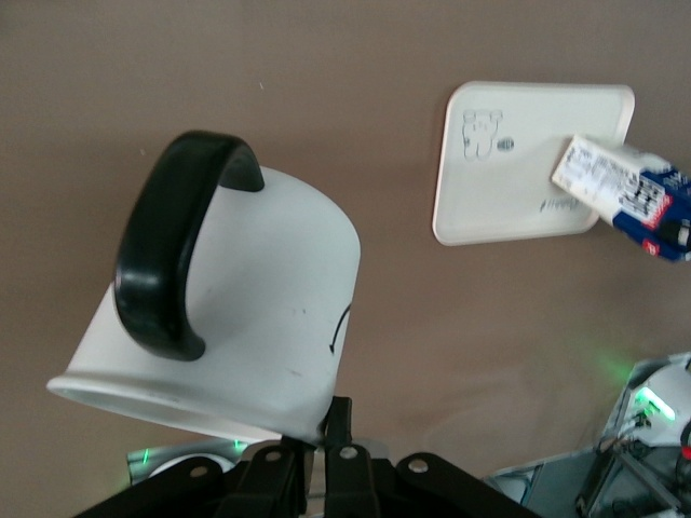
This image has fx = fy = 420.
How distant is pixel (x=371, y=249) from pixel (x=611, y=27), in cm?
It comes to 43.4 cm.

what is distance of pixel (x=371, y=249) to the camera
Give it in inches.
It's roughly 23.2 in from the lens.

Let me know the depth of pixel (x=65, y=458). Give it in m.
Estimated at 0.590 m.

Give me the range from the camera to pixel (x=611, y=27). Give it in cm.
Pixel (x=611, y=27) sits about 55.1 cm away.

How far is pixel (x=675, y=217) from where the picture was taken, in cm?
Pixel (x=675, y=217) sits about 46.3 cm away.

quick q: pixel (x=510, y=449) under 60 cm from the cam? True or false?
false

